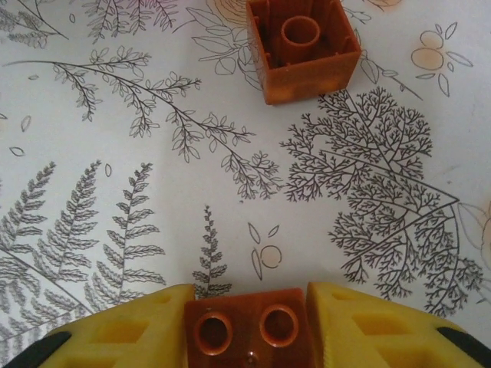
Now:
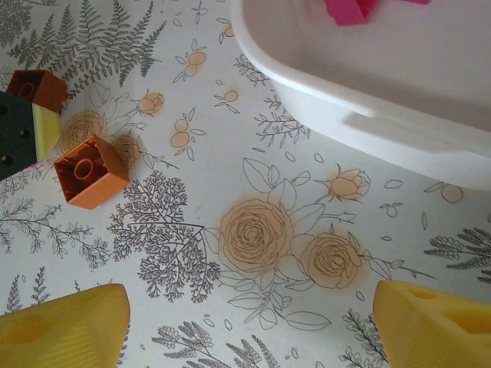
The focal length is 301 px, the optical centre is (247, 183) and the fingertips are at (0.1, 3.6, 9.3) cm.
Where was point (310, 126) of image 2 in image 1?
out of view
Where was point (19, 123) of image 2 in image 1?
out of view
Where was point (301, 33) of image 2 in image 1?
out of view
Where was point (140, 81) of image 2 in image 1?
out of view
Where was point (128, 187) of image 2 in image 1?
[329, 95]
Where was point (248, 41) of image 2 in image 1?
out of view
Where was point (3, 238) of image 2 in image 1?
[83, 95]
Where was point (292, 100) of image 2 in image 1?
out of view
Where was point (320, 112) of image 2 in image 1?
out of view
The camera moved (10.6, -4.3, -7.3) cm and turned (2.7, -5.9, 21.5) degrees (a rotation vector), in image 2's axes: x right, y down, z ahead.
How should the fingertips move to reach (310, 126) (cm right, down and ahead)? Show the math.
Match in image 1: out of view, so can't triangulate
Estimated depth ≈ 15.9 cm
Right of the camera = (x - centre x) × depth / focal length = (310 - 247) × 15.9 / 301 = 3.3 cm
Down from the camera = (y - centre y) × depth / focal length = (126 - 183) × 15.9 / 301 = -3.0 cm
From the fingertips = (right, down, depth) - fingertips = (3.3, -3.0, 15.9) - (0.1, 3.6, 9.3) = (3.2, -6.6, 6.6) cm
Would closing now pinch that exact spot? no
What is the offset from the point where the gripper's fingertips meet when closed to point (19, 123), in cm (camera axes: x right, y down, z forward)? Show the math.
Match in image 1: out of view, so can't triangulate
Estimated depth ≈ 16.7 cm
Right of the camera ≈ -12.9 cm
Down from the camera ≈ -3.4 cm
From the fingertips = (right, down, depth) - fingertips = (-12.9, -3.4, 16.7) - (0.1, 3.6, 9.3) = (-13.0, -7.0, 7.4) cm
Would closing now pinch that exact spot? no
